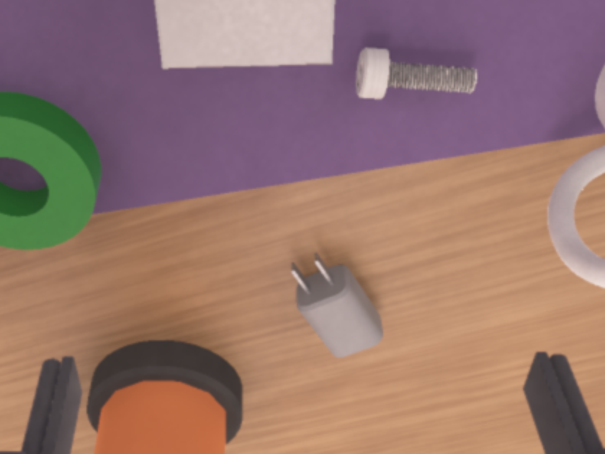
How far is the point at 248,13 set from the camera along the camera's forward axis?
0.244 meters

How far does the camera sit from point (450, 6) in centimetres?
30.7

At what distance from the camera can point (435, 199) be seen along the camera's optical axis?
369 millimetres

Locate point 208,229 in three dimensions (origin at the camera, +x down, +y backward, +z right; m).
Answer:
(0.001, -0.374, -0.046)

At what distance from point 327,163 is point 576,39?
0.111 metres

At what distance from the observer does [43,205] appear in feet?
1.101

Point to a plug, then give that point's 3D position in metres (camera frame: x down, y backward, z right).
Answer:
(337, 309), at (0.040, -0.380, 0.017)

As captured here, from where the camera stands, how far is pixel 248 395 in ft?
1.505

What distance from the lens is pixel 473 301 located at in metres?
0.415

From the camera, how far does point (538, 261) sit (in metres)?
0.398

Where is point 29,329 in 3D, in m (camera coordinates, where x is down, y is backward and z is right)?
(0.056, -0.414, -0.150)

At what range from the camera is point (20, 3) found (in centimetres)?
29.5

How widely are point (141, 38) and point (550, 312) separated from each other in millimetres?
257

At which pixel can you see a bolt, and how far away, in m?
(408,75), 0.310 m
